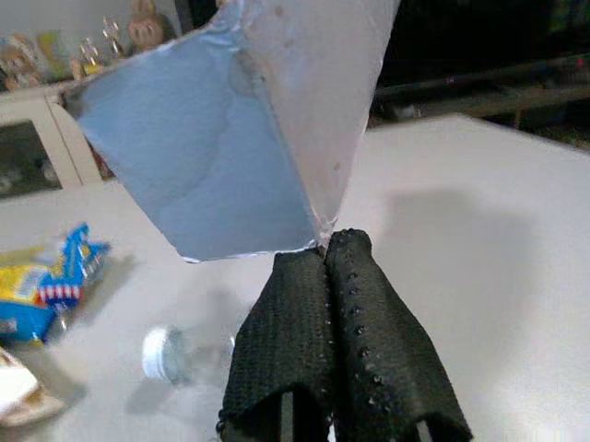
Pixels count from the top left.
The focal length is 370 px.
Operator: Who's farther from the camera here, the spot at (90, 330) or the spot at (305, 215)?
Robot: spot at (90, 330)
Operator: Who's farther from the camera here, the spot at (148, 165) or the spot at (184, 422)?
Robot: spot at (184, 422)
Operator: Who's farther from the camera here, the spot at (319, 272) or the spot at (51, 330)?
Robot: spot at (51, 330)
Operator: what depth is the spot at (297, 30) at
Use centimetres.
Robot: 6.5
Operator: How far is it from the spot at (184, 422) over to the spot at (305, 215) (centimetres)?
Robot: 18.1
